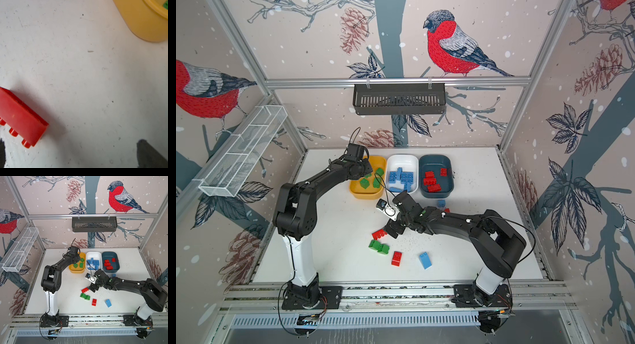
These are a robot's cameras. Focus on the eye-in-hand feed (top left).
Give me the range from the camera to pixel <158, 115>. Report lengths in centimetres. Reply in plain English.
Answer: In camera coordinates, pixel <158, 115> has a depth of 18.7 cm.
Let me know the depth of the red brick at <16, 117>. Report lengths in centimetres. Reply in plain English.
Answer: Along the camera's viewing axis, the red brick at <16, 117> is 13.1 cm out.
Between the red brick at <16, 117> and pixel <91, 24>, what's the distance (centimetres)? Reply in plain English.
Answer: Between the red brick at <16, 117> and pixel <91, 24>, the distance is 14.9 cm.
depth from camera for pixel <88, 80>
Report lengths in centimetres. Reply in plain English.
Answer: Pixel <88, 80> sits 18.1 cm from the camera.
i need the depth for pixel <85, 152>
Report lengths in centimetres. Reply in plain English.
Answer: The distance between the lens and pixel <85, 152> is 16.6 cm.
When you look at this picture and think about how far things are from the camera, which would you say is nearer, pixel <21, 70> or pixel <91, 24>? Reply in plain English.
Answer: Looking at pixel <21, 70> and pixel <91, 24>, what sits nearer the lens is pixel <21, 70>.
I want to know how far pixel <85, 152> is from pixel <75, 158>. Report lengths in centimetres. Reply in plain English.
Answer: In the real scene, pixel <85, 152> and pixel <75, 158> are separated by 1.2 cm, point to point.
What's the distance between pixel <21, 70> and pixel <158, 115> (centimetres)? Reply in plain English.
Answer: As the crow flies, pixel <21, 70> to pixel <158, 115> is 17.9 cm.
